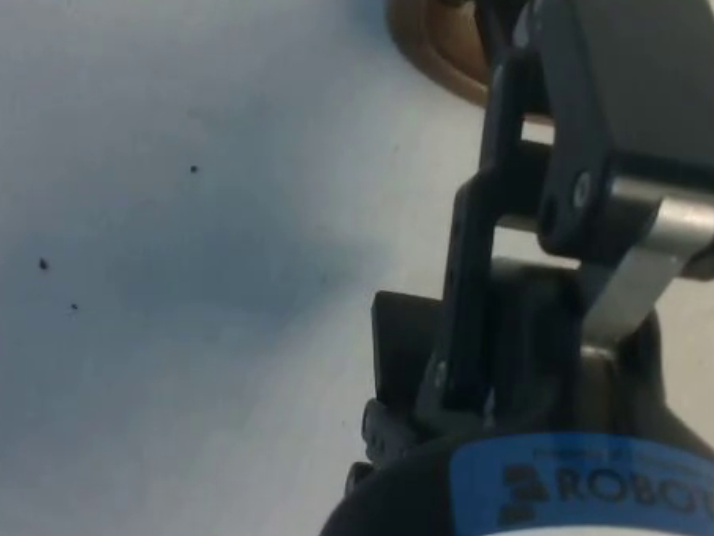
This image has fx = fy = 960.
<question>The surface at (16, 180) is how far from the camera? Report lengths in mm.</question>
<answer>285</answer>
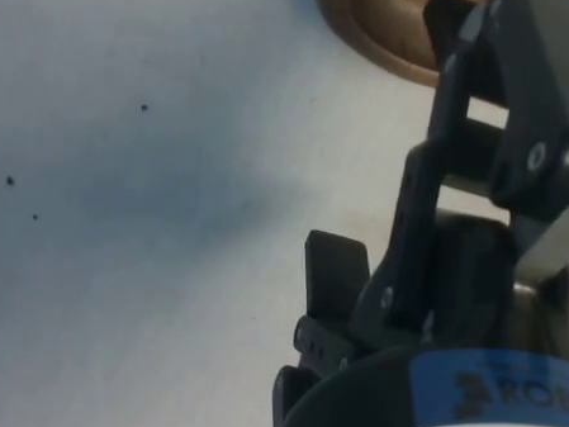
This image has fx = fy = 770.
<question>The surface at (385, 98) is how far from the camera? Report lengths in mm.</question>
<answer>279</answer>
